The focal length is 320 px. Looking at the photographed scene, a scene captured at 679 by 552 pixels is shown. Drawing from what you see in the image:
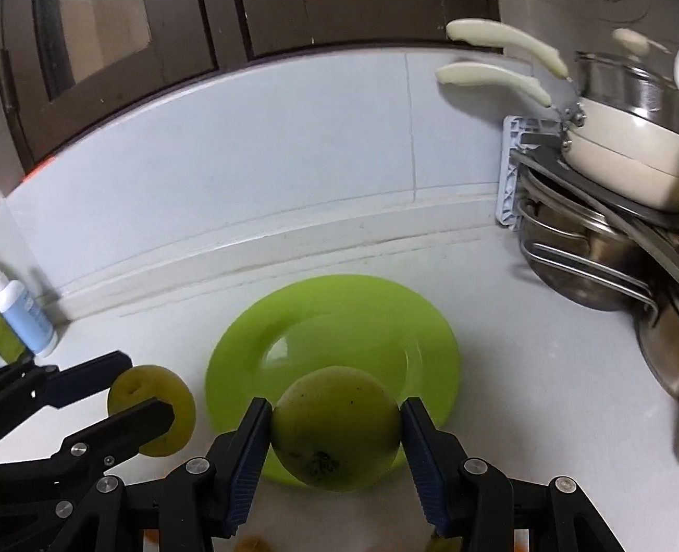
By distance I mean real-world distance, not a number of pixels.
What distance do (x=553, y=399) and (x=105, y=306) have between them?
1.920ft

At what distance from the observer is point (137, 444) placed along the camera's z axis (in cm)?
9.7

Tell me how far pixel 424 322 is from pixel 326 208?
0.200 metres

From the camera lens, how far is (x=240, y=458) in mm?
74

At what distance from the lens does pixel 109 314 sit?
399 mm

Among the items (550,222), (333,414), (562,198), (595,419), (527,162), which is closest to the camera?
(333,414)

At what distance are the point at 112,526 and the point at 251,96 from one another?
37.1 cm

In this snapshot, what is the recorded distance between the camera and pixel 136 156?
12.36 inches

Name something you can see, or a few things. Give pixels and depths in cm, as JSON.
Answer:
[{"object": "plate", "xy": [331, 318], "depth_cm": 31.8}]

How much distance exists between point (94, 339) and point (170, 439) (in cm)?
36.0

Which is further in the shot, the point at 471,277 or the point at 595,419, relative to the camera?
the point at 471,277

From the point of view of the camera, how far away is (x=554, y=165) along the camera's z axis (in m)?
0.284

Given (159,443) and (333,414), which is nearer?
(333,414)

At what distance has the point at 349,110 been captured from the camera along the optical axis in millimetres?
335

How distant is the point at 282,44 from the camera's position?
324 mm

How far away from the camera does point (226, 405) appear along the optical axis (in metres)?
0.239

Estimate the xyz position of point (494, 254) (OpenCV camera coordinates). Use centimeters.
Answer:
(19.9, -3.2, 38.1)

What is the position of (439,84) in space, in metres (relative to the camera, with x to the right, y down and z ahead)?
(0.118, -0.234, 0.325)
